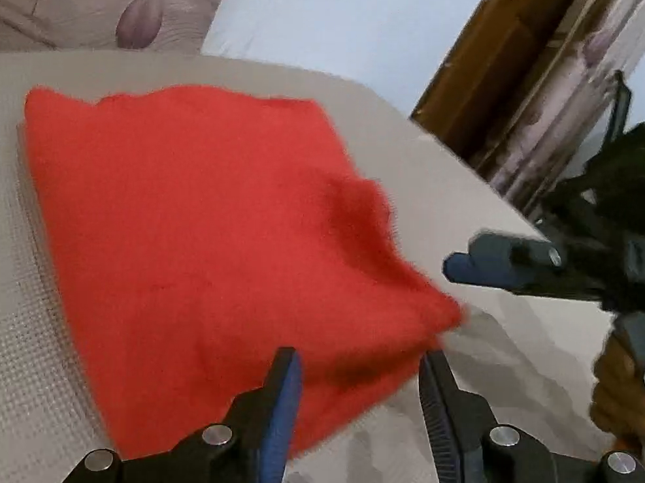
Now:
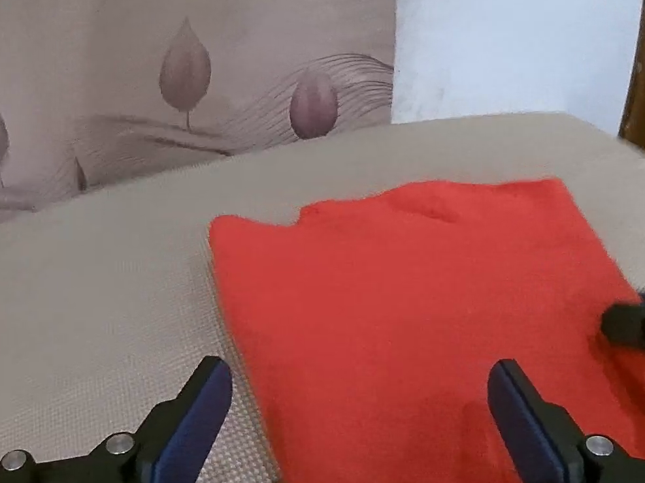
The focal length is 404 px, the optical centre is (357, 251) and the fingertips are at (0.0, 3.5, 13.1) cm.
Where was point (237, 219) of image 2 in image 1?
[50, 92]
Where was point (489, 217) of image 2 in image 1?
[253, 122]
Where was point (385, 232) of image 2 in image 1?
[165, 117]
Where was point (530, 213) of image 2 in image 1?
[289, 125]
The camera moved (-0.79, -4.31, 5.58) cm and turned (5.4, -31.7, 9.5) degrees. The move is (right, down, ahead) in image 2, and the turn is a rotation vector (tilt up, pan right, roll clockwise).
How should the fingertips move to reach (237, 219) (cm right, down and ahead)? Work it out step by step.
Same point in image 1: (50, 92)
Lens distortion: too large to triangulate
Depth ≈ 25.1 cm
Right of the camera ≈ -7.7 cm
Down from the camera ≈ -2.1 cm
From the fingertips = (right, down, depth) − fingertips = (-7.7, -2.1, 25.1) − (0.0, 3.5, 13.1) = (-7.7, -5.6, 12.0) cm
Is that point where the fingertips would close? no
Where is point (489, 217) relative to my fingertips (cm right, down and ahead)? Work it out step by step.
Same point in image 1: (253, 122)
Lens distortion: too large to triangulate
Depth ≈ 23.9 cm
Right of the camera ≈ 8.1 cm
Down from the camera ≈ -2.1 cm
From the fingertips = (right, down, depth) − fingertips = (8.1, -2.1, 23.9) − (0.0, 3.5, 13.1) = (8.1, -5.6, 10.8) cm
Is that point where the fingertips would close? no
